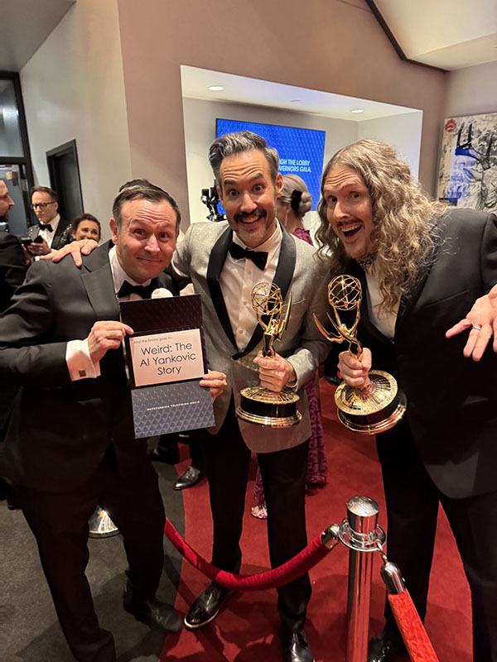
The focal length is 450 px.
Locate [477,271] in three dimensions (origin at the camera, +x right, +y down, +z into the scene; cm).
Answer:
(75, -20, 148)

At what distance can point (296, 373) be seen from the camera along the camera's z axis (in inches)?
65.3

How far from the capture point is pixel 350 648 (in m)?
1.35

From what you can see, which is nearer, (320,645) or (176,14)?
(320,645)

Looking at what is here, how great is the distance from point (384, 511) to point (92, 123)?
14.5 feet

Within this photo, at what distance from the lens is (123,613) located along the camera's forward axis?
2.26 metres

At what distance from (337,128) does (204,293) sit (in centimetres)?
729

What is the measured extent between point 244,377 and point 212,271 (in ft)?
1.47

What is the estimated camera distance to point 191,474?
341 cm

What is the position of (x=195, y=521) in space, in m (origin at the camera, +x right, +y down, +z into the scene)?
(-0.35, 1.25, 2.96)

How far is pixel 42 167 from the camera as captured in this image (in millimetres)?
6543

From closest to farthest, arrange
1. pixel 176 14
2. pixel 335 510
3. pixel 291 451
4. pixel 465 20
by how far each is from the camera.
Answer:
pixel 291 451
pixel 335 510
pixel 176 14
pixel 465 20

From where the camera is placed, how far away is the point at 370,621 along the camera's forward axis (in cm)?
216

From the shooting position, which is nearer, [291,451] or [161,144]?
[291,451]

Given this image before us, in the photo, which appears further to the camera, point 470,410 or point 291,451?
point 291,451

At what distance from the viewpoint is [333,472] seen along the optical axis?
349cm

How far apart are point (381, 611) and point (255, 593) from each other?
63 centimetres

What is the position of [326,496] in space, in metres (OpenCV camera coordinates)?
(0.55, 1.16, 3.18)

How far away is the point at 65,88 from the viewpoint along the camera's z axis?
16.8 ft

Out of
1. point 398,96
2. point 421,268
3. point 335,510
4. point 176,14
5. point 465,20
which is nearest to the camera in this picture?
point 421,268

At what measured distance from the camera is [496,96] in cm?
668

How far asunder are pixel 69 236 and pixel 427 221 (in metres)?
3.80

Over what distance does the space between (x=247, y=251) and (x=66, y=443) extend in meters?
0.97
